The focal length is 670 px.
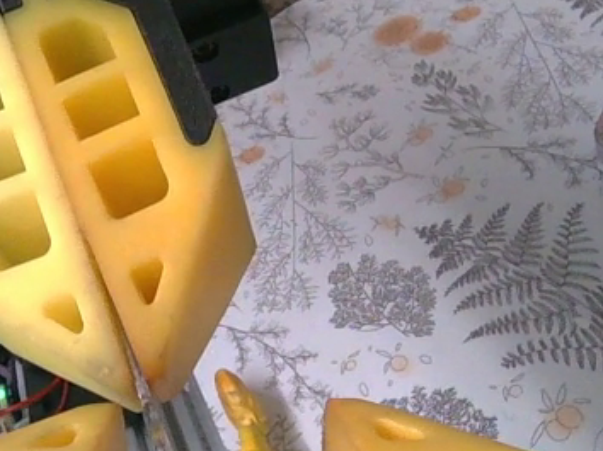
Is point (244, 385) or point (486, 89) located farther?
point (486, 89)

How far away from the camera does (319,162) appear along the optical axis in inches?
19.13

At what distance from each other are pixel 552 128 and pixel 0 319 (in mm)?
393

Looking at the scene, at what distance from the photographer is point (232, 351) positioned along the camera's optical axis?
1.319ft

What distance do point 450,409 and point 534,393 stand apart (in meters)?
0.038

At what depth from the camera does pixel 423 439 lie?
0.080m

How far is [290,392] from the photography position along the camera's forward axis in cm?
36.9

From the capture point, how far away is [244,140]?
21.20 inches

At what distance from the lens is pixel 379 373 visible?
358 mm

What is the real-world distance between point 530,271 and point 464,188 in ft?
0.242

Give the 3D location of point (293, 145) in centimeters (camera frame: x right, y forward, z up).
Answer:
(-0.7, 51.1, 6.2)

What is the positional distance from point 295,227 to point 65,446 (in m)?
0.378

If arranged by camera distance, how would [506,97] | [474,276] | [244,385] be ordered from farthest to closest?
[506,97] > [474,276] > [244,385]

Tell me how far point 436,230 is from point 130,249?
328mm

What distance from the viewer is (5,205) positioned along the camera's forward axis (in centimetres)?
9.4

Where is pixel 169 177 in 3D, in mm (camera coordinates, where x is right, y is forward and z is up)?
(-20, 97, 7)

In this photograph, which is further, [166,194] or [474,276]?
[474,276]

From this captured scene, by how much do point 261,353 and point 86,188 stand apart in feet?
1.013

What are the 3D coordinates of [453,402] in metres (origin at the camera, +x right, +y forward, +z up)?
(0.071, 0.334, -0.084)

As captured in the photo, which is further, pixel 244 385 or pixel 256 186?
pixel 256 186

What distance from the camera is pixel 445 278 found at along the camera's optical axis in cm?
38.2

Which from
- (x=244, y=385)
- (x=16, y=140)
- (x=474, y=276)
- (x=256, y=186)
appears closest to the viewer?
(x=16, y=140)

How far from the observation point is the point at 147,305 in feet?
0.306
